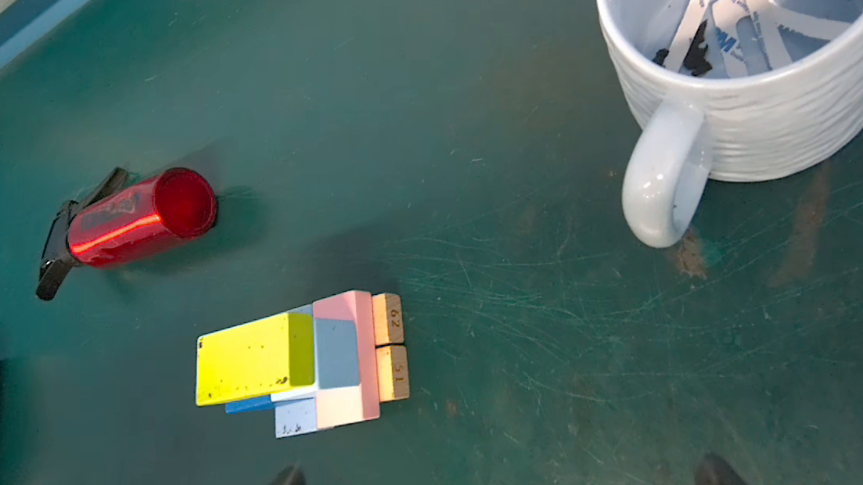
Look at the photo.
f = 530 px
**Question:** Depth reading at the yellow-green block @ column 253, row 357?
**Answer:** 9.2 inches.

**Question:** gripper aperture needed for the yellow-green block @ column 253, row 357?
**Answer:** 1.2 inches.

